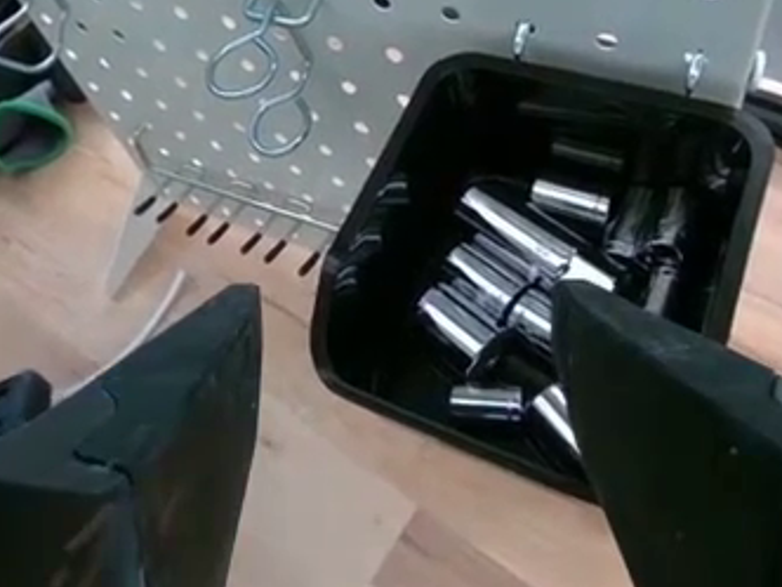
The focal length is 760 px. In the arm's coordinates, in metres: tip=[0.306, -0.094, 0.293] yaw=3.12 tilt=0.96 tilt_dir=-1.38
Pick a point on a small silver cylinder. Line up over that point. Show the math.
Small silver cylinder: at (481, 404)
Where the gripper would land: (499, 469)
Error right in the image ≈ -0.005 m
Error up in the image ≈ 0.023 m
Image right, in the arm's axes = (cos(yaw), sin(yaw)) = (cos(3.12), sin(3.12)) = (-1.000, 0.022)
Image up, in the arm's axes = (-sin(yaw), cos(yaw)) = (-0.022, -1.000)
Move = error right × image right + error up × image up = -0.005 × (-1.000, 0.022) + 0.023 × (-0.022, -1.000) = (0.004, -0.023) m
Target = tip + move = (0.306, -0.094) + (0.004, -0.023) = (0.310, -0.117) m
Distance to move = √(0.004² + (-0.023)²) = 0.023 m
Lined up to begin with (within 0.02 m)? 0.023 ≥ 0.02, so no
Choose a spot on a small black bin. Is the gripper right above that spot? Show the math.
Small black bin: at (498, 107)
Where the gripper would land: (499, 469)
Error right in the image ≈ 0.012 m
Error up in the image ≈ 0.115 m
Image right, in the arm's axes = (cos(yaw), sin(yaw)) = (cos(3.12), sin(3.12)) = (-1.000, 0.022)
Image up, in the arm's axes = (-sin(yaw), cos(yaw)) = (-0.022, -1.000)
Move = error right × image right + error up × image up = 0.012 × (-1.000, 0.022) + 0.115 × (-0.022, -1.000) = (-0.015, -0.115) m
Target = tip + move = (0.306, -0.094) + (-0.015, -0.115) = (0.291, -0.209) m
Distance to move = √((-0.015)² + (-0.115)²) = 0.116 m
Lined up (within 0.02 m)? 0.116 ≥ 0.02, so no
